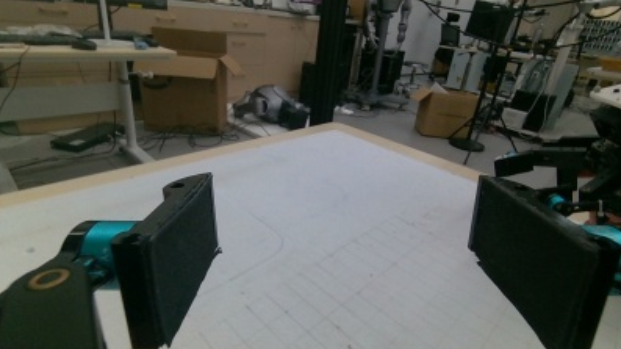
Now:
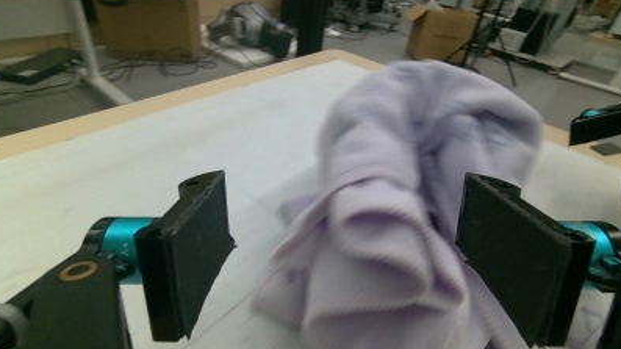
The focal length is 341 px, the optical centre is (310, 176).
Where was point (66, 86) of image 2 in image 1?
[107, 154]
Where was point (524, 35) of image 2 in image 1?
[526, 114]
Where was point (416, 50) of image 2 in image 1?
[423, 127]
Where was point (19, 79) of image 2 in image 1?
[68, 147]
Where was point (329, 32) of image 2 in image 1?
[342, 110]
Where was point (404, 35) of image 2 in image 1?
[412, 113]
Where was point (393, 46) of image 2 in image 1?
[402, 123]
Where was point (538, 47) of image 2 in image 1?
[541, 125]
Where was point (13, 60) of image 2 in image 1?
[66, 132]
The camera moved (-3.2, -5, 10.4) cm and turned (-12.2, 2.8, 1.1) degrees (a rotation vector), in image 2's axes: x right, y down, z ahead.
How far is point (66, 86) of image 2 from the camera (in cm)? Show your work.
In image 1: (107, 154)
Lens distortion: small
Without the rotation = (107, 154) rotated by (12.2, -2.8, -1.1) degrees = (74, 81)
Disparity in x = 74 − 66 = 8 px, too small to triangulate
Depth by eye ≈ 173.8 cm
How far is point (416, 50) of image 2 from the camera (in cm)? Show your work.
In image 1: (423, 127)
Lens distortion: small
Without the rotation = (423, 127) rotated by (12.2, -2.8, -1.1) degrees = (409, 49)
Disparity in x = 409 − 416 = -7 px, too small to triangulate
Depth by eye ≈ 264.9 cm
